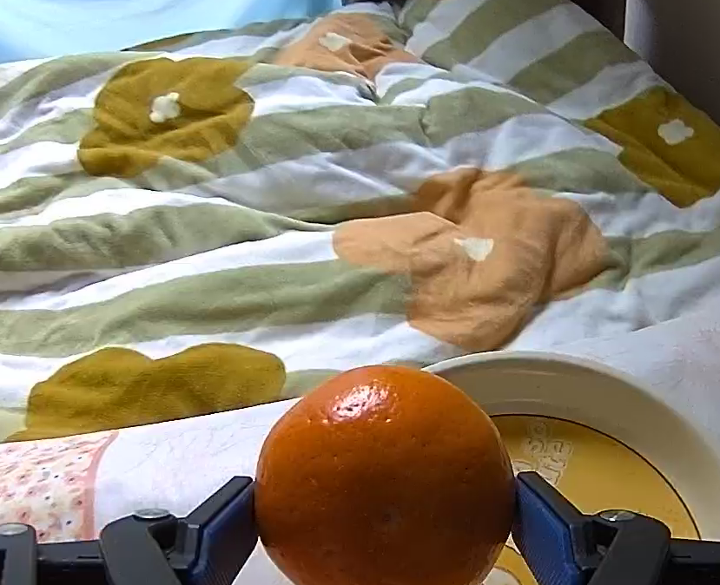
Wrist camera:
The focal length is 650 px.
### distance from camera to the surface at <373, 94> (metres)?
0.873

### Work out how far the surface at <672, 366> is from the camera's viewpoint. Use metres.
0.332

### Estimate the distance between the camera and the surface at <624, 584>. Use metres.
0.077

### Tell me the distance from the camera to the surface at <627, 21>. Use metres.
1.259

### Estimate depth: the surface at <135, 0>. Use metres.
1.243

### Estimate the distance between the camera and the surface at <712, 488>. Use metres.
0.249

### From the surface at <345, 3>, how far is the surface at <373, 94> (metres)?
0.481

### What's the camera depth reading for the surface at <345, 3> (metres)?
1.232

